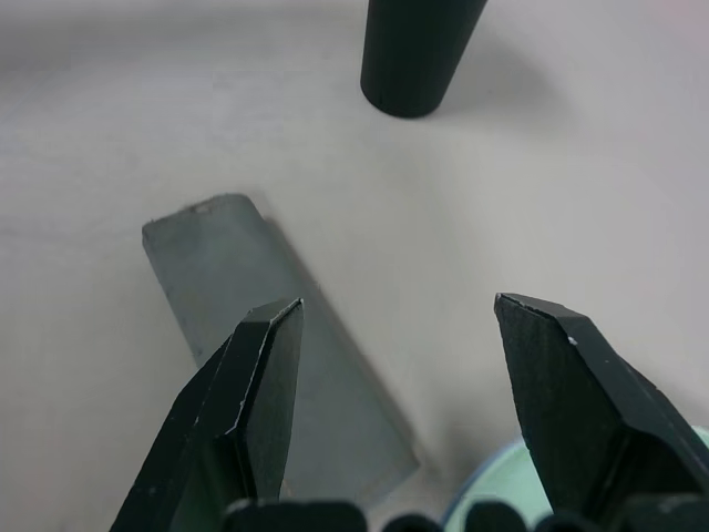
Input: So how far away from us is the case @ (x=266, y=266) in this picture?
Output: 20.5 cm.
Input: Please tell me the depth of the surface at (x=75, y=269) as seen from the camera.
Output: 20.6 cm.
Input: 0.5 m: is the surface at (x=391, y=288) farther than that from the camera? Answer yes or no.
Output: No.
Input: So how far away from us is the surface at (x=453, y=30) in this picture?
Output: 21.7 cm.
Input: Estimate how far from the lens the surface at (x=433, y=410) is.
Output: 18.6 cm.
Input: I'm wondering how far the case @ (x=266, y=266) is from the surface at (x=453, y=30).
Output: 15.0 cm.
